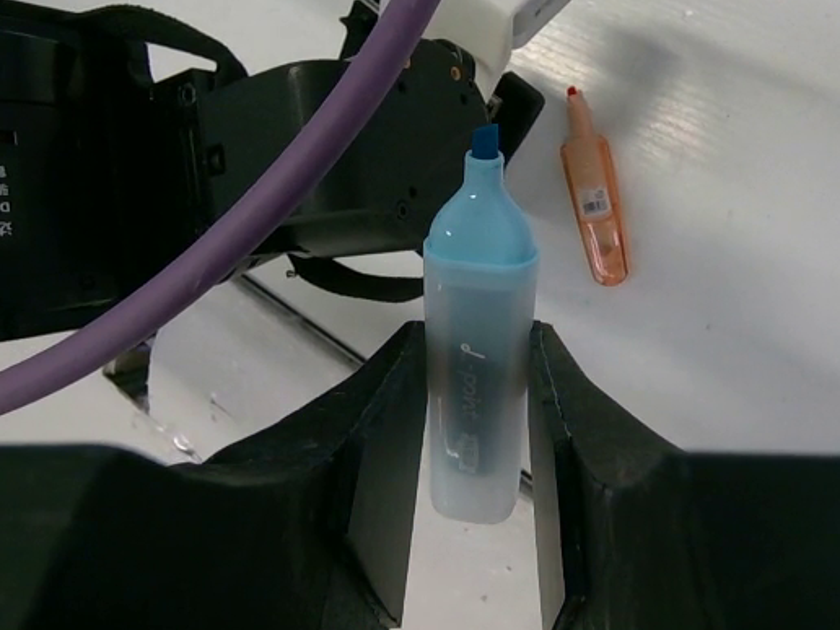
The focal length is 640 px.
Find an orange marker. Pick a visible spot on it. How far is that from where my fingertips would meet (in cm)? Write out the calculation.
Where the fingertips would meet: pixel (477, 338), depth ≈ 14.9 cm
Orange marker: pixel (583, 153), depth ≈ 35.5 cm
Forward = object depth − fingertip depth = 35.5 − 14.9 = 20.6 cm
Right of the fingertips ≈ 5.1 cm
Down from the fingertips ≈ -7.6 cm
Straight-line distance = √(forward² + right² + down²) = √(20.6² + 5.1² + (-7.6)²) = 22.5 cm
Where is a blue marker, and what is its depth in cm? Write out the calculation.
Location: (479, 251)
Opposite edges: (427, 324), (531, 324)
Span in pixels = 531 − 427 = 104 px
Physical span ≈ 2.2 cm
Distance from the camera = focal length × physical span ÷ span in pixels = 640 × 2.2 ÷ 104 = 13.5 cm
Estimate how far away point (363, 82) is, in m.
0.106
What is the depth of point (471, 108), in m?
0.179
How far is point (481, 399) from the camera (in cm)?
14.2
